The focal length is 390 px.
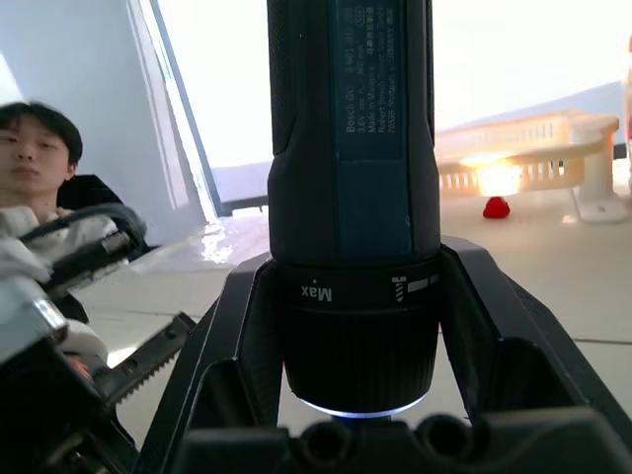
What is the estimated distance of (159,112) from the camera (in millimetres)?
1088

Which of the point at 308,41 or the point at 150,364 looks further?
the point at 150,364

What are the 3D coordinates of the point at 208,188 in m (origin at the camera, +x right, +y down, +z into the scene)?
(-0.317, -0.137, 1.135)

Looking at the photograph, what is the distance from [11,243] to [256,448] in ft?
0.28

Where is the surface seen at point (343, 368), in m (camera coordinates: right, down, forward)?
(0.006, 0.028, 0.082)

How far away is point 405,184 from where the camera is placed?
7.4 centimetres

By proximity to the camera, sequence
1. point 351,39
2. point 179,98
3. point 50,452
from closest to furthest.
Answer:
point 351,39 → point 50,452 → point 179,98

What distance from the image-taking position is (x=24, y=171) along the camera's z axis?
0.89 meters

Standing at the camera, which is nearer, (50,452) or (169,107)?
(50,452)

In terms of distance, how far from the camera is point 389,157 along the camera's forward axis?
0.237 ft

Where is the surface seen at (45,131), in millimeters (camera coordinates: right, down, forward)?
(-645, -246, 908)

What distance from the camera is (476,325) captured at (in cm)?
6.5

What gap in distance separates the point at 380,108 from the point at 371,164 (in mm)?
10

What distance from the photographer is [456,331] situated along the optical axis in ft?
0.24

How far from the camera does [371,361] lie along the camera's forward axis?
0.266 ft

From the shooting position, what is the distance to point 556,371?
58 mm

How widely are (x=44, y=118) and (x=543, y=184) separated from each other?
41.27 inches

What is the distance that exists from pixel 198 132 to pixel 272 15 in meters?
1.09

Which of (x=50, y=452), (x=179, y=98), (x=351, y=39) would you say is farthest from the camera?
(x=179, y=98)

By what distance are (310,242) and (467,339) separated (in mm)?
34

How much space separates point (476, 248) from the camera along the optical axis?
3.20 inches

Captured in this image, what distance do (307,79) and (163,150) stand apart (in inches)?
44.99

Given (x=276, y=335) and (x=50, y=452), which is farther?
(x=50, y=452)
